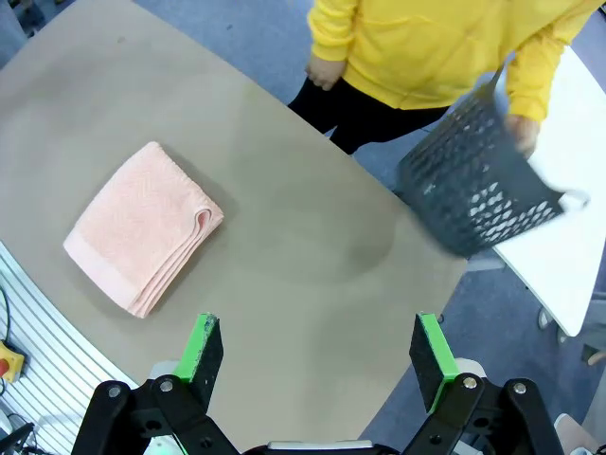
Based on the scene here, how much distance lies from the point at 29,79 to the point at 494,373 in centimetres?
238.3

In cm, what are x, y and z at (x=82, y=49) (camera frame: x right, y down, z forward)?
(-51.7, -42.9, 59.6)

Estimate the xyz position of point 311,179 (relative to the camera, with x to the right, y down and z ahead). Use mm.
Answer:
(13, -105, 659)

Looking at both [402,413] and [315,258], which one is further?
[402,413]

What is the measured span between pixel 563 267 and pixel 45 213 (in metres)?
1.302

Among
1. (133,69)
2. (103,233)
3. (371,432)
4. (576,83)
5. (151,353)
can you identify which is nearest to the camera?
(103,233)

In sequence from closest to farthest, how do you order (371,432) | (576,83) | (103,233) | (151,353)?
(103,233)
(151,353)
(576,83)
(371,432)

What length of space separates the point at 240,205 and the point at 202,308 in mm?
201

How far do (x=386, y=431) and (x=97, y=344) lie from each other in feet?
4.901

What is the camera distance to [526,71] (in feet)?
1.637

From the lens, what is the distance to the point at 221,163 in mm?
627

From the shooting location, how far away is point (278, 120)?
2.184ft

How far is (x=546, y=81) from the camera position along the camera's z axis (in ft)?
1.622

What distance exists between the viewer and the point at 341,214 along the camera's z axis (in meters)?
0.661

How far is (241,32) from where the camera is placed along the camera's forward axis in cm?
164.3

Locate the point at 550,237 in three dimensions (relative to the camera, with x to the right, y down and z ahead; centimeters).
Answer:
(69.9, 1.1, 79.5)

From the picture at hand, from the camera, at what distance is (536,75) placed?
490 mm

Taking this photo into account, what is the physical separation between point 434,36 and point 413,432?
1.769m

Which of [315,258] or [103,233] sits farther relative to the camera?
[315,258]

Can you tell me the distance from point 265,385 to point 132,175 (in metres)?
0.440

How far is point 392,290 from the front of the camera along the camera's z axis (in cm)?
65.9

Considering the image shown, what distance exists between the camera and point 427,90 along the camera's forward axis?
653mm

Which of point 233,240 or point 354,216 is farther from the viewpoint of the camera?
point 354,216
